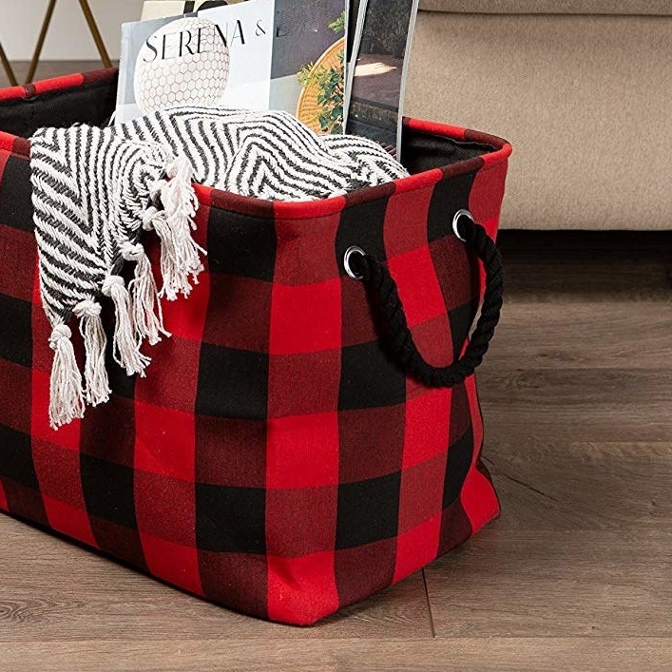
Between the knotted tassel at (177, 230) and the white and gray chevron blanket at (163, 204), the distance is 0.02 m.
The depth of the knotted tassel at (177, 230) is 1.29 m.
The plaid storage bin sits 1.31 m from the camera.
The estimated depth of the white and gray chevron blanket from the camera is 1.29 m.
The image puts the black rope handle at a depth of 1.32 m.
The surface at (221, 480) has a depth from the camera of 1.34 m.
